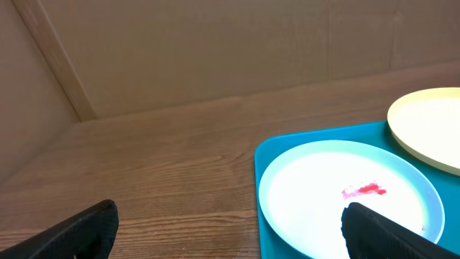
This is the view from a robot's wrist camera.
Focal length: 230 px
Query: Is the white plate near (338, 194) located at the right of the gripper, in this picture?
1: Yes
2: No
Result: 1
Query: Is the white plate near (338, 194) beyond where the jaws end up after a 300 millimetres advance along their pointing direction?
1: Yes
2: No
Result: 2
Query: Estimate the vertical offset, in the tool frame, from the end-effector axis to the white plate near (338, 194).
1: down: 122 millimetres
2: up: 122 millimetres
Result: 1
